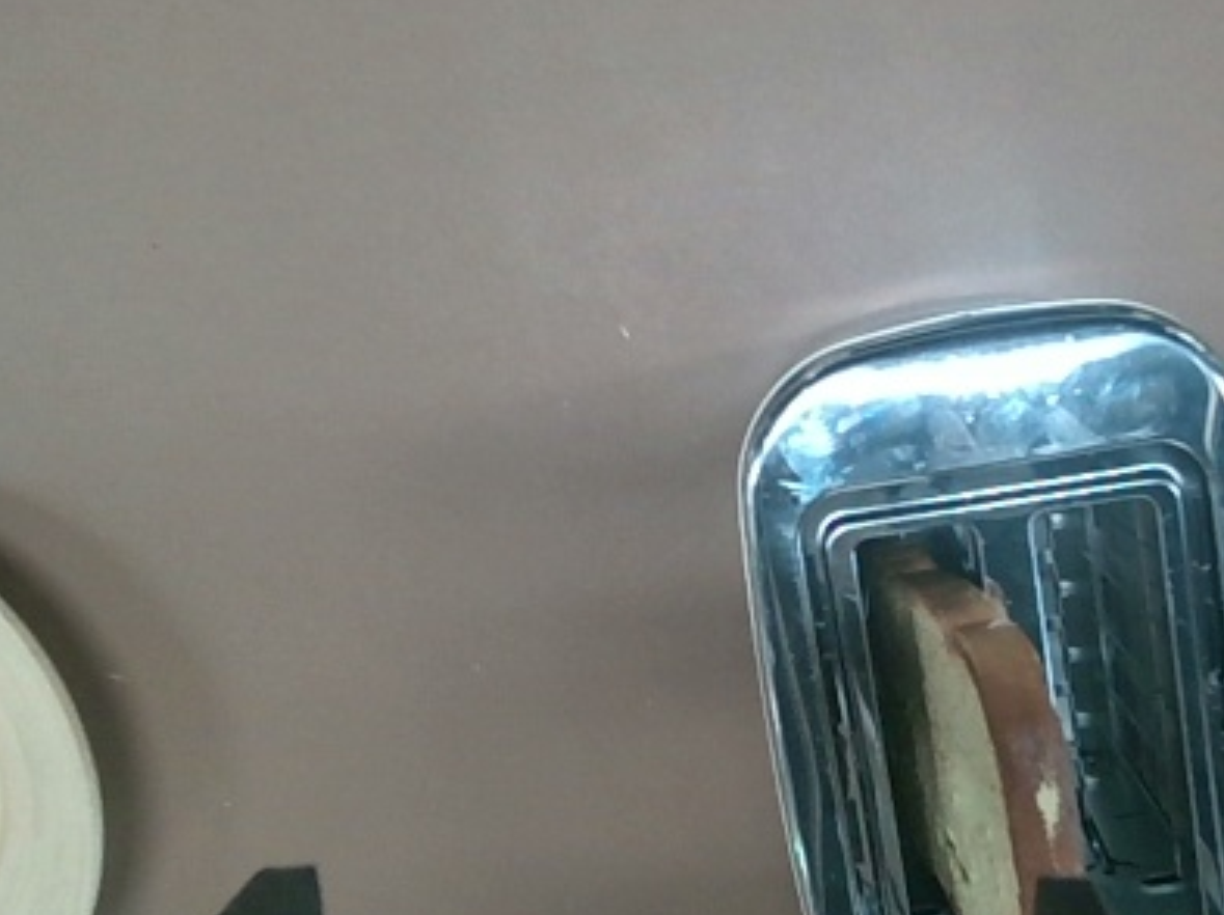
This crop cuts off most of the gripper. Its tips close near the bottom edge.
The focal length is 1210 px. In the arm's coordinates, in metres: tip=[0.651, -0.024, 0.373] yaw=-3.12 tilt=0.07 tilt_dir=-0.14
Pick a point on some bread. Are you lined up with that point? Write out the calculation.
Bread: pixel (967, 708)
Where the gripper would land: (772, 596)
Offset right in the image ≈ 0.054 m
Offset up in the image ≈ -0.022 m
Image right, in the arm's axes = (cos(yaw), sin(yaw)) = (cos(-3.12), sin(-3.12)) = (-1.000, -0.022)
Image up, in the arm's axes = (-sin(yaw), cos(yaw)) = (0.022, -1.000)
Move = offset right * image right + offset up * image up = 0.054 * (-1.000, -0.022) + (-0.022) * (0.022, -1.000) = (-0.054, 0.021) m
Target = tip + move = (0.651, -0.024) + (-0.054, 0.021) = (0.597, -0.003) m
Distance to move = sqrt((-0.054)^2 + 0.021^2) = 0.058 m
Lined up (within 0.02 m)? 0.058 >= 0.02, so no
